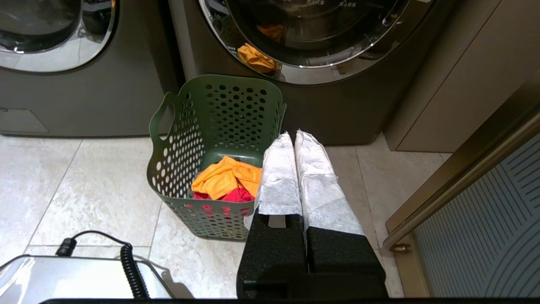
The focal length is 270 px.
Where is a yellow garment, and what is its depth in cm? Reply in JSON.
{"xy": [254, 58], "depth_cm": 72.5}
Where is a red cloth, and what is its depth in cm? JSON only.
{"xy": [238, 195], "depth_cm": 66.8}
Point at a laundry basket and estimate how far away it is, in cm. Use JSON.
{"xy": [228, 108], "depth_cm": 85.9}
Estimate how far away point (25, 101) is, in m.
0.834
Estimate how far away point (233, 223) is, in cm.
66.2
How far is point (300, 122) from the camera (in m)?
0.940
